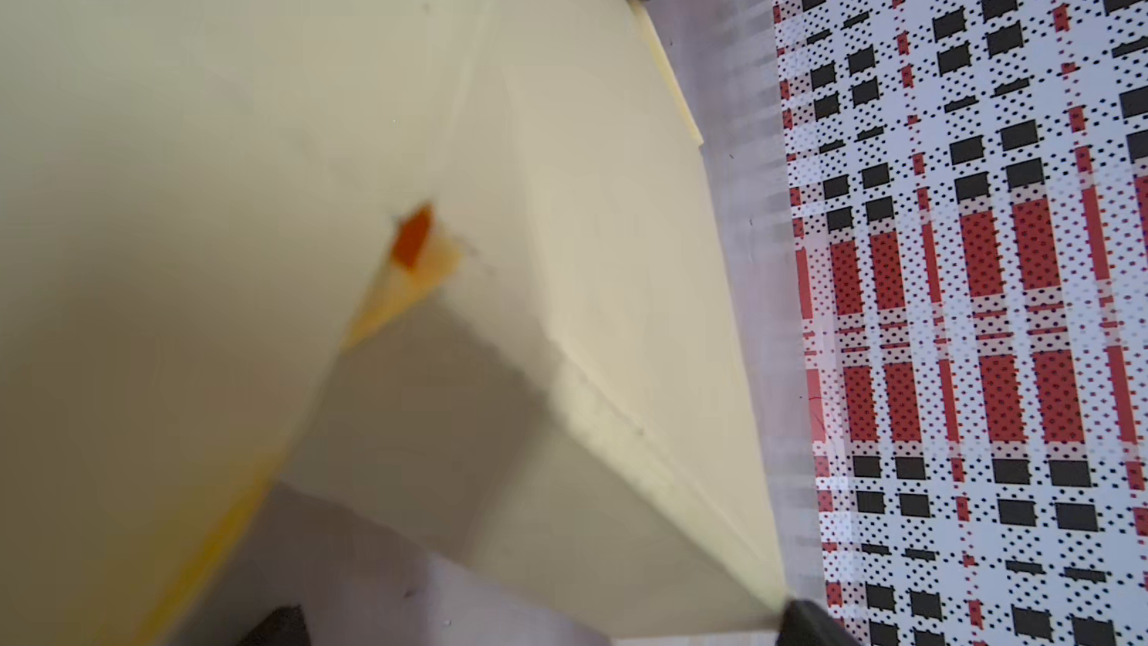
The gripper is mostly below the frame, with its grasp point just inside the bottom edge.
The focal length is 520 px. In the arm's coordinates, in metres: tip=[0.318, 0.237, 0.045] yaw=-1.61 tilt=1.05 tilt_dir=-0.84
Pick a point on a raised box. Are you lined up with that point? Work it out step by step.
Raised box: at (106, 214)
Where the gripper would land, going straight down: (398, 602)
Gap right in the picture ~ -0.070 m
Gap up in the picture ~ 0.050 m
Picture right, in the arm's axes = (cos(yaw), sin(yaw)) = (cos(-1.61), sin(-1.61)) = (-0.039, -0.999)
Picture up, in the arm's axes = (-sin(yaw), cos(yaw)) = (0.999, -0.039)
Move = gap right * picture right + gap up * picture up = -0.070 * (-0.039, -0.999) + 0.050 * (0.999, -0.039) = (0.053, 0.068) m
New position = tip + move = (0.318, 0.237) + (0.053, 0.068) = (0.371, 0.305) m
Length of the move = sqrt(0.053**2 + 0.068**2) = 0.086 m
Lined up (within 0.02 m)? 0.086 >= 0.02, so no
